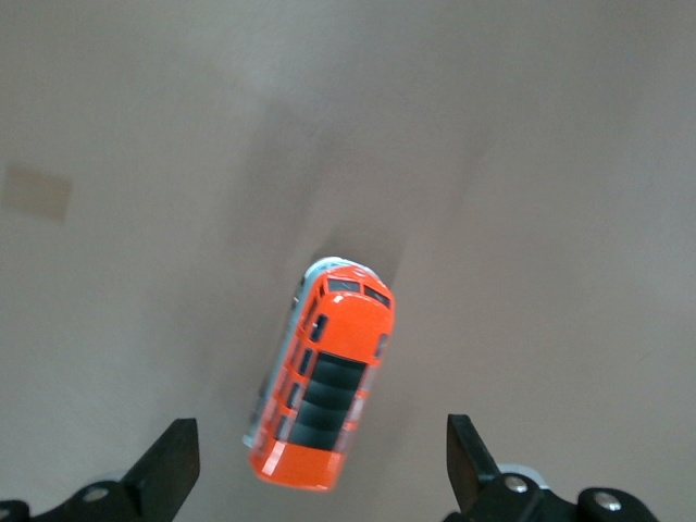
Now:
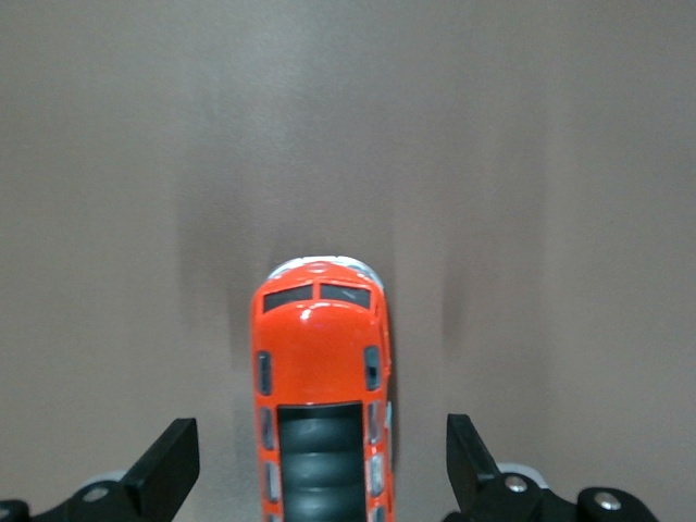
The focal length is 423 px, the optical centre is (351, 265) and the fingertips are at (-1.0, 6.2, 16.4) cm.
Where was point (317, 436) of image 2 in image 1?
[334, 375]
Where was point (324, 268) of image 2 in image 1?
[364, 274]
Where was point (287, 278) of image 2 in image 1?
[342, 272]
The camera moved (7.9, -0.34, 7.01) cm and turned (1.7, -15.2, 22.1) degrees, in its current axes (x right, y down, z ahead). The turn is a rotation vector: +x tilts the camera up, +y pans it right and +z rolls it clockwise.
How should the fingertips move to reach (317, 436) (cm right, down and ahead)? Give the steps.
In image 1: (334, 375)
Lens distortion: small
Corrected for the turn = (334, 375) rotated by (-1.7, 15.2, -22.1) degrees = (493, 369)
Disparity in x = 493 - 317 = 176 px
Pixels from centre = 493 - 351 = 142 px
Depth = (focal length · move right - pixels from centre · move ahead) / disparity = (423 · 7.9 - 142 · 7.01) / 176 = (3341.7 - 995.42) / 176 = 2346.28 / 176 = 13.3 cm
Right of the camera = (x - centre x) · depth / focal length = (317 - 351) · 13.3 / 423 = -1.1 cm
Down from the camera = (y - centre y) · depth / focal length = (436 - 265) · 13.3 / 423 = 5.4 cm
From the fingertips = (right, down, depth) - fingertips = (-1.1, 5.4, 13.3) - (-1.0, 6.2, 16.4) = (-0.1, -0.8, -3.1) cm
Would the fingertips close on that exact spot? maybe
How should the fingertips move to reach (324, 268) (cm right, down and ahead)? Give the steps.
In image 1: (364, 274)
Lens distortion: small
Corrected for the turn = (364, 274) rotated by (-1.7, 15.2, -22.1) degrees = (482, 259)
Disparity in x = 482 - 324 = 158 px
Pixels from centre = 482 - 351 = 131 px
Depth = (focal length · move right - pixels from centre · move ahead) / disparity = (423 · 7.9 - 131 · 7.01) / 158 = (3341.7 - 918.31) / 158 = 2423.39 / 158 = 15.3 cm
Right of the camera = (x - centre x) · depth / focal length = (324 - 351) · 15.3 / 423 = -1.0 cm
Down from the camera = (y - centre y) · depth / focal length = (268 - 265) · 15.3 / 423 = 0.1 cm
From the fingertips = (right, down, depth) - fingertips = (-1.0, 0.1, 15.3) - (-1.0, 6.2, 16.4) = (0.0, -6.1, -1.1) cm
Would the fingertips close on that exact spot? no
